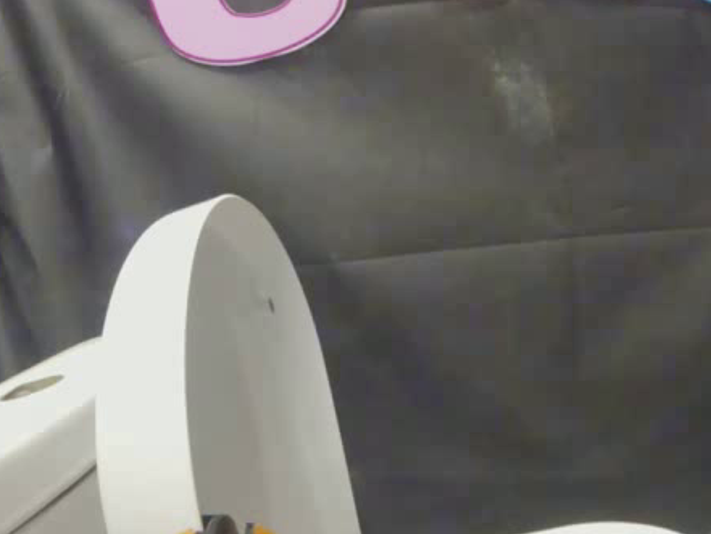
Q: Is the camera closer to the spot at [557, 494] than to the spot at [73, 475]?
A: no
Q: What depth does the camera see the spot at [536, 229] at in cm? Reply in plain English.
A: The spot at [536, 229] sits about 67.4 centimeters away.
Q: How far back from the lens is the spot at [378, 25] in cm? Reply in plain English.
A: Estimated at 65.7 centimeters.
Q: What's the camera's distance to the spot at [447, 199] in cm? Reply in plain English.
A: The depth is 67.8 centimeters.
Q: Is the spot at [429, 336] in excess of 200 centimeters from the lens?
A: no
